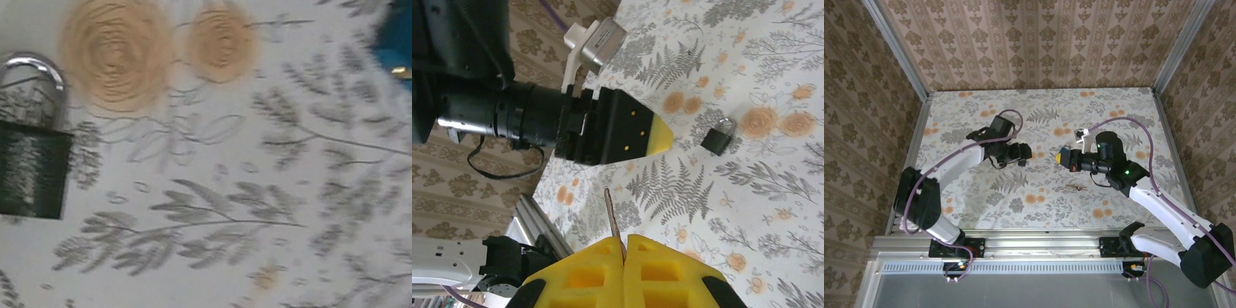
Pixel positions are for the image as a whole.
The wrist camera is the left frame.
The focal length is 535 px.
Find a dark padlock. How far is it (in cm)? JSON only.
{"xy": [18, 154], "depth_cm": 16.2}
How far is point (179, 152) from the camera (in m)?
0.201
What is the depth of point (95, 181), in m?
0.187
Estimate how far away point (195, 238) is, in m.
0.211
